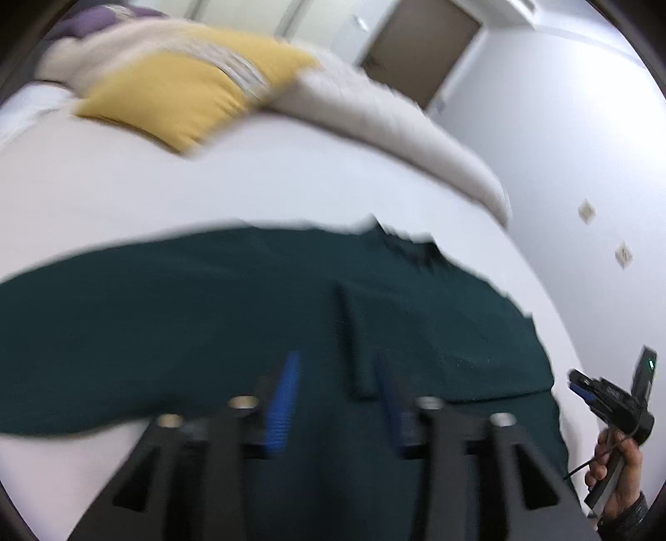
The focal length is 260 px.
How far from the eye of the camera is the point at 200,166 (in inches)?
9.84

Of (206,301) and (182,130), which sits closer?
(206,301)

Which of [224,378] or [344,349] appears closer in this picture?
[224,378]

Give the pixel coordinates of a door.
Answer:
(421,46)

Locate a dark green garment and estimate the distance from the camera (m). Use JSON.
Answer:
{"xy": [233, 308], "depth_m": 0.156}

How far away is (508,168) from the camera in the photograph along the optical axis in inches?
51.68

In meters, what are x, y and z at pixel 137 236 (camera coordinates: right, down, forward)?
(-0.159, -0.039, 0.158)

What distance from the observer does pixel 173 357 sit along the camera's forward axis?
0.392 feet

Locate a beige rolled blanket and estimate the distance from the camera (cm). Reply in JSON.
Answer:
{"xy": [375, 112], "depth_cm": 50.6}

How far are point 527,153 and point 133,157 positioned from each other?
76.22 inches

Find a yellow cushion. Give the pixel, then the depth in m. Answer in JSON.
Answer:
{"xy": [183, 96], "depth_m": 0.245}

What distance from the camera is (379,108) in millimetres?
504

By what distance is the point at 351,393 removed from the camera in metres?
0.157

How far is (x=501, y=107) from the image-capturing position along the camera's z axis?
1299mm

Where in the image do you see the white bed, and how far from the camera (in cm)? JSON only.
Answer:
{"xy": [250, 179], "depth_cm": 27.1}

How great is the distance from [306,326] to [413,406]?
0.111 m

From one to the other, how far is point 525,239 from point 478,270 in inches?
49.17

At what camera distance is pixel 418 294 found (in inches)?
9.94

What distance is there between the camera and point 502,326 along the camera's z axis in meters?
0.292

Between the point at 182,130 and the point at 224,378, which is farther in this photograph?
the point at 182,130

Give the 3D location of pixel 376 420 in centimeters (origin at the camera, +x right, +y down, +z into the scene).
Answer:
(2.8, 8.9, 14.8)

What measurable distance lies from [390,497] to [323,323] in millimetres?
132
